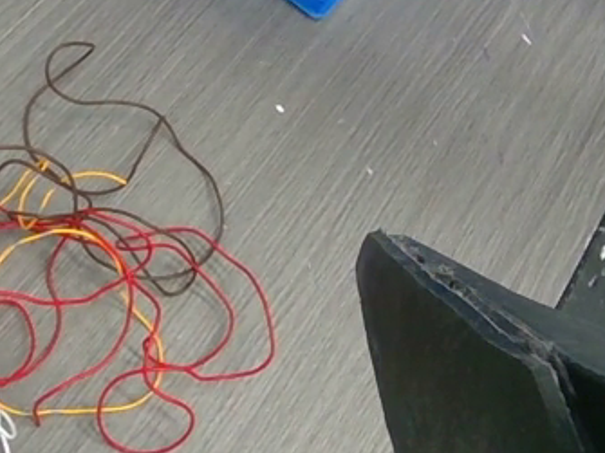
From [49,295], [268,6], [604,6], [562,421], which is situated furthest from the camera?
[604,6]

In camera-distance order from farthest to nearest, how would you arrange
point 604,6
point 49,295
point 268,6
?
point 604,6 → point 268,6 → point 49,295

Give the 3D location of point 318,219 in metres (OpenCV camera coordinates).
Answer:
(0.007, -0.005, 0.438)

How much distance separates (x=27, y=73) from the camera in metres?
0.398

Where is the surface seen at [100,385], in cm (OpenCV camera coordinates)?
(-9.6, 7.6, 36.8)

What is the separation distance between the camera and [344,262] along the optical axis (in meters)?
0.436

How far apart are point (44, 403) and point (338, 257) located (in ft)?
0.566

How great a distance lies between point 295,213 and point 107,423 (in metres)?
0.149

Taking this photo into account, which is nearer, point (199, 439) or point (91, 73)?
point (199, 439)

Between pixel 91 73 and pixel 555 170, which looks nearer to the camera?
pixel 91 73

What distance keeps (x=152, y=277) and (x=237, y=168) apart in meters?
0.080

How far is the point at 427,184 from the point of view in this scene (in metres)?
0.471

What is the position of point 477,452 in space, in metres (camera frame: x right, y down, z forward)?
(0.021, 0.028, 0.108)

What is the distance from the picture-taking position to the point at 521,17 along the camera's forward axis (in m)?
0.539

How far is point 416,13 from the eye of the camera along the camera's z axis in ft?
1.668

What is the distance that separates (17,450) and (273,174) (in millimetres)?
194

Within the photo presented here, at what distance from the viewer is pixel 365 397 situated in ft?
1.370

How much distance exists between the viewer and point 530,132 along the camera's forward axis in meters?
0.510

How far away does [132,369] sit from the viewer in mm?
376

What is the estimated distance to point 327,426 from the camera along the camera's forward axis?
15.95 inches

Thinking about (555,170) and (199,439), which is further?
(555,170)

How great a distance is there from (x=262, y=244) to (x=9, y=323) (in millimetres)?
137

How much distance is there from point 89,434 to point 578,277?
0.964 ft
